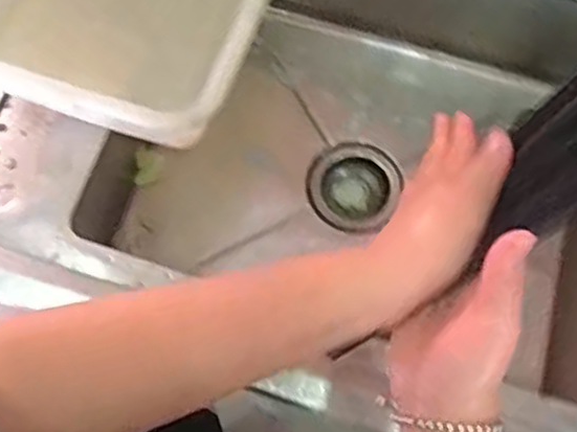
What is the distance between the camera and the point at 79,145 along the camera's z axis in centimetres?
67.0

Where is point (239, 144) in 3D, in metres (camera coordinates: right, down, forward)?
(-0.060, -0.087, 0.880)

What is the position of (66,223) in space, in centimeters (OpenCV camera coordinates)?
(-20.0, 0.6, 65.1)

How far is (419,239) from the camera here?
396 millimetres

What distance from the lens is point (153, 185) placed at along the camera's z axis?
2.768 feet

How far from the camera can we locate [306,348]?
39.4cm

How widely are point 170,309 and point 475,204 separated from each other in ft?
0.557

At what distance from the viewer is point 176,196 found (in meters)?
0.851

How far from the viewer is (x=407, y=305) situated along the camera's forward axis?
0.412 metres

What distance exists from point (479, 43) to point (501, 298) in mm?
618

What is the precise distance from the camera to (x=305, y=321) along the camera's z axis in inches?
15.09

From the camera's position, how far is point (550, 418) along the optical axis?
641 mm

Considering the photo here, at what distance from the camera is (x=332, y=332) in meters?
0.400

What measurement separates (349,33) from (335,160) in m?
0.166

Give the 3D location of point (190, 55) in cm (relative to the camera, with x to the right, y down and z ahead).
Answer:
(-9.2, -14.9, 66.5)

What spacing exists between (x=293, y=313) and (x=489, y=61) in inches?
25.37

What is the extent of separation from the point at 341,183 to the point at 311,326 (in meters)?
0.502
